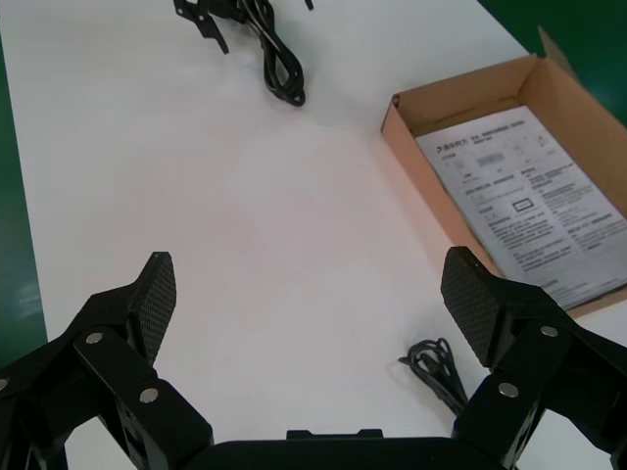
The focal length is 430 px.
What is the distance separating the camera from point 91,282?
0.341 meters

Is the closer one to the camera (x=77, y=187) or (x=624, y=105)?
(x=77, y=187)

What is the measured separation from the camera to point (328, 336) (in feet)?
1.154

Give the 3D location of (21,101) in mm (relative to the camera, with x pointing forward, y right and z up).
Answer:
(417, -302, 138)

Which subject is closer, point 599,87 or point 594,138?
point 594,138

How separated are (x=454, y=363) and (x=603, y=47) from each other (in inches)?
72.77

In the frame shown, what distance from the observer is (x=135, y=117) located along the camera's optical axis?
0.427 m

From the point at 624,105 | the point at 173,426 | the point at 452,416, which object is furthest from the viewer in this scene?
the point at 624,105

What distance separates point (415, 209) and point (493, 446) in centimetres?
36.4

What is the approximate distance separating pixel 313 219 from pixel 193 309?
0.446 feet

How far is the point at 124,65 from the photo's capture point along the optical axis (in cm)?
46.0

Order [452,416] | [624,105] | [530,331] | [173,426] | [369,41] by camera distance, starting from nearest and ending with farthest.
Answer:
[173,426]
[530,331]
[452,416]
[369,41]
[624,105]

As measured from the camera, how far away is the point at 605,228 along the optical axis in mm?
440

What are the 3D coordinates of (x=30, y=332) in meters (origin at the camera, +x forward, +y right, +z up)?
(0.971, -0.681, -0.235)

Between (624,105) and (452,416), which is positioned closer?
(452,416)

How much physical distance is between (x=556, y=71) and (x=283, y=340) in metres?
0.375

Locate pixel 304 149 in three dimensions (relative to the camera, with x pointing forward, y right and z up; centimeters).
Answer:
(43.9, -1.0, 8.8)

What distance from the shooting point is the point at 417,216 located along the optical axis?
419 mm

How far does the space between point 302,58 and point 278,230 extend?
0.232 m

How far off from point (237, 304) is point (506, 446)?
11.74 inches

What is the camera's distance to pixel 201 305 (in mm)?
347

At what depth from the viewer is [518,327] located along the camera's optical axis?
0.112 metres

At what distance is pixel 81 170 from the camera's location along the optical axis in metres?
0.388
